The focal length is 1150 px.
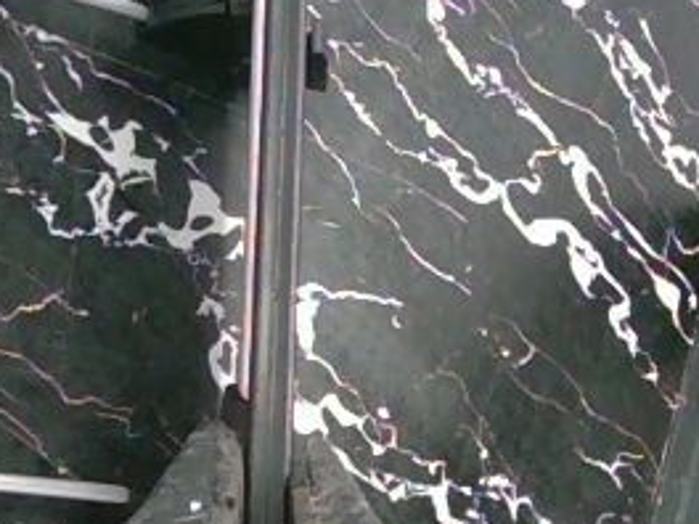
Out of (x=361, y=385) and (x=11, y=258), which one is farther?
(x=361, y=385)

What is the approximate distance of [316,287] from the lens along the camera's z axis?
40.1 centimetres

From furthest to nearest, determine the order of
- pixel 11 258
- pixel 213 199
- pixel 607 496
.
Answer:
pixel 607 496 > pixel 213 199 > pixel 11 258

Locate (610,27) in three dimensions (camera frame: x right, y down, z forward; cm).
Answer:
(12.6, -11.3, 57.0)

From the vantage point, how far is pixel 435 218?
1.481 ft

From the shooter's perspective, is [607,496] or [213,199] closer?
[213,199]

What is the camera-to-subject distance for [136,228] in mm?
360

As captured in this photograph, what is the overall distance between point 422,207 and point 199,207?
104mm

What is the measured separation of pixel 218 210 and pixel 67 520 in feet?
0.384

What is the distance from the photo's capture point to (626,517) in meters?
0.480

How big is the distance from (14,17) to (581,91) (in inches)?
11.11

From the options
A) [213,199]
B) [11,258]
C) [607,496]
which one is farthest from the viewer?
[607,496]

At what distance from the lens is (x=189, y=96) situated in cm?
38.7

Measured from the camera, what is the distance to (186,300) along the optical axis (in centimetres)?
36.6

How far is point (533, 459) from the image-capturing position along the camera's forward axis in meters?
0.451

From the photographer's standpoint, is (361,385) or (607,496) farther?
(607,496)

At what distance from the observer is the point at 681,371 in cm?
53.5

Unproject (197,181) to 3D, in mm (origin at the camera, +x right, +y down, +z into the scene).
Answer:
(-51, -27, 380)

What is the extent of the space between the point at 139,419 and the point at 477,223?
0.181 metres

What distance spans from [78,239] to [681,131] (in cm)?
35.4

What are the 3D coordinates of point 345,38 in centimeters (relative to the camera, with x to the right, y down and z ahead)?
(-0.2, -8.5, 44.5)

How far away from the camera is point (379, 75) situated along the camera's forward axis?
0.451 metres

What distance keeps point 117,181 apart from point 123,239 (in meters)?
0.019
